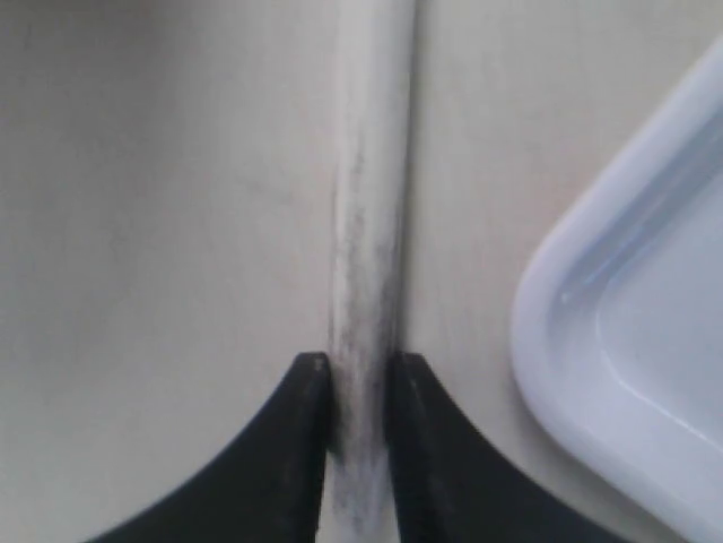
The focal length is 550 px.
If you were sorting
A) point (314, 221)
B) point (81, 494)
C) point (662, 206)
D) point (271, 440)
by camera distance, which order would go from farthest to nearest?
point (81, 494)
point (314, 221)
point (662, 206)
point (271, 440)

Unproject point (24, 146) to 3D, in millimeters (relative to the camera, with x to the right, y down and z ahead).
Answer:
(-89, -27, 150)

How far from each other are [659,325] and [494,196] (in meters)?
0.042

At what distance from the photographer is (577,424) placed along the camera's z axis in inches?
4.71

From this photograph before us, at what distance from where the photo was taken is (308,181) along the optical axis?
126 mm

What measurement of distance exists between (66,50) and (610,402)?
0.149 m

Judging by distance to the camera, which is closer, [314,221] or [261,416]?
[261,416]

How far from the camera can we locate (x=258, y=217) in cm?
13.6

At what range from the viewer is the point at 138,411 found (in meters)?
0.166

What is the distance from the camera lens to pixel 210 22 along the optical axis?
12.5cm

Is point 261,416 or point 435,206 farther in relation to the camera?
point 435,206

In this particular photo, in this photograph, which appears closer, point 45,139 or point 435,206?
point 435,206

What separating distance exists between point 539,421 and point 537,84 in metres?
0.073

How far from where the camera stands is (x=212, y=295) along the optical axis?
147 mm

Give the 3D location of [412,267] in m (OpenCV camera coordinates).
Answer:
(0.012, 0.005, 0.126)

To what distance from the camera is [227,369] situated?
153 millimetres

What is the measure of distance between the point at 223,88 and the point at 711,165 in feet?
0.334

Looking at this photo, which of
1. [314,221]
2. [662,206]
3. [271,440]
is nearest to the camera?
[271,440]

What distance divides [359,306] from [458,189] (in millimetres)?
33

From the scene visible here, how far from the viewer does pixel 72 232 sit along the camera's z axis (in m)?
0.154

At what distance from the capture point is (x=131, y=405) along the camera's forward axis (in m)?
0.167

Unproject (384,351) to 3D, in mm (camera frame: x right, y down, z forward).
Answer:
(5, 22, 118)

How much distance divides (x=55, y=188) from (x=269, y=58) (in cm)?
7.2
